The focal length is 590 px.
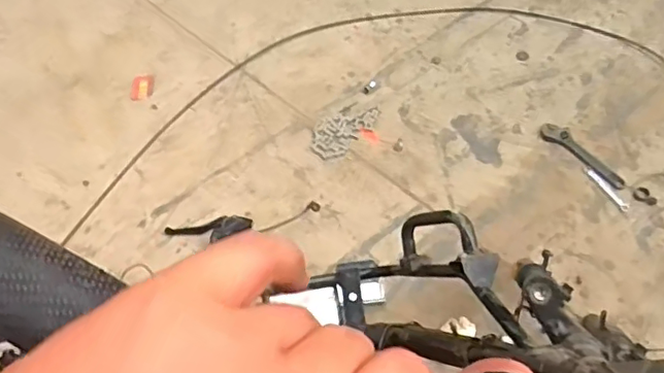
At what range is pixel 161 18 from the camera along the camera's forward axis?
149.7 centimetres

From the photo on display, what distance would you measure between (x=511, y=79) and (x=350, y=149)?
402 mm

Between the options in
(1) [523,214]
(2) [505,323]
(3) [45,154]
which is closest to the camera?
(2) [505,323]

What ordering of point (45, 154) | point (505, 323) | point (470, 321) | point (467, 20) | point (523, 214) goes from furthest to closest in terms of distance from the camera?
point (467, 20) > point (45, 154) > point (523, 214) > point (470, 321) > point (505, 323)

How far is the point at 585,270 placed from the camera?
3.439 ft

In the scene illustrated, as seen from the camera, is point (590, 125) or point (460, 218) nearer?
point (460, 218)

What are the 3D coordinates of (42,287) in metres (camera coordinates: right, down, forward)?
(-0.094, 0.033, 0.193)

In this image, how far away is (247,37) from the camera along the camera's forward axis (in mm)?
1434

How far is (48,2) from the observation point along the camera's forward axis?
1.552 meters

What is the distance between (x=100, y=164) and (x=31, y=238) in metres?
1.097

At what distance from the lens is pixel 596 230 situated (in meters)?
1.087

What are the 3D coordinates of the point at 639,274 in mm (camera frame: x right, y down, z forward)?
(535, 153, 1029)

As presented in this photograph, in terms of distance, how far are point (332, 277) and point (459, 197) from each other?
1.206 feet

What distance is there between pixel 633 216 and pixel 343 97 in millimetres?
625

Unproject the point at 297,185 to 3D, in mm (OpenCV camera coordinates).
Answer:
(-69, -1, 1187)

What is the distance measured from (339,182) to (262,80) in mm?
338

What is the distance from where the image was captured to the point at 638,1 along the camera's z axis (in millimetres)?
1395

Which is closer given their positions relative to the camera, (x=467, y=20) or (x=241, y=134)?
(x=241, y=134)

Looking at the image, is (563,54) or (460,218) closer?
(460,218)

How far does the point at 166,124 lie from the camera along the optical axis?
1302mm

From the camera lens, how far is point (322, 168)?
1.207 meters

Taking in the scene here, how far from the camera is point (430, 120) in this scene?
125.6 centimetres

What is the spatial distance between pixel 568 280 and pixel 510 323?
0.439m
